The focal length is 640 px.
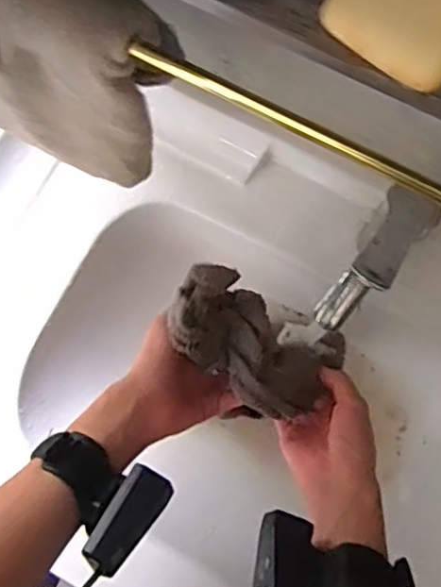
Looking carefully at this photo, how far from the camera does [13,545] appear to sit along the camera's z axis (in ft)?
1.42

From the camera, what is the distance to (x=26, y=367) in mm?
678

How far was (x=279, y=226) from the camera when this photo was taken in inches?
27.45

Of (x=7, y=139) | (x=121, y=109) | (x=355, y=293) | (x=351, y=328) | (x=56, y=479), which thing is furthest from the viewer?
(x=351, y=328)

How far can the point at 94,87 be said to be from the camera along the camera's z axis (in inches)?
14.19

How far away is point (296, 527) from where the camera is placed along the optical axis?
46.3 centimetres

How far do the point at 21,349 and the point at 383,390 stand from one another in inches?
15.68

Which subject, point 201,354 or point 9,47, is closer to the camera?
point 9,47

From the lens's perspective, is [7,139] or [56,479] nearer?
[56,479]

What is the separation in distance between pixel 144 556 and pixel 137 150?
0.57 meters

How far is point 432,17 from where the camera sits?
0.689 feet

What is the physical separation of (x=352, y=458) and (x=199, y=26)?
0.38m

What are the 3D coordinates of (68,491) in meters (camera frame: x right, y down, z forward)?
(-0.105, 0.136, 0.472)

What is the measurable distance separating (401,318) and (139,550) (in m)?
0.44

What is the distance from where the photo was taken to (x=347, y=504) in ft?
1.57

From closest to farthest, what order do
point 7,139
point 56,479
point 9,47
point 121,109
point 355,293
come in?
point 9,47
point 121,109
point 56,479
point 355,293
point 7,139

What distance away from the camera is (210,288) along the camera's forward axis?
533mm

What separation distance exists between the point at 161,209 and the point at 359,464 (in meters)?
0.34

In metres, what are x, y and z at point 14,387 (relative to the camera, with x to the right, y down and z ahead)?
(-0.207, 0.092, 0.674)

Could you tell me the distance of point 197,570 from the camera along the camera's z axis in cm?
86.3

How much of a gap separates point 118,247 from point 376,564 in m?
0.40

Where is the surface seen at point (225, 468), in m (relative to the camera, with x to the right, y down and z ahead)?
(0.009, 0.234, 0.898)

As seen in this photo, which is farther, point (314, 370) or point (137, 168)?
point (314, 370)
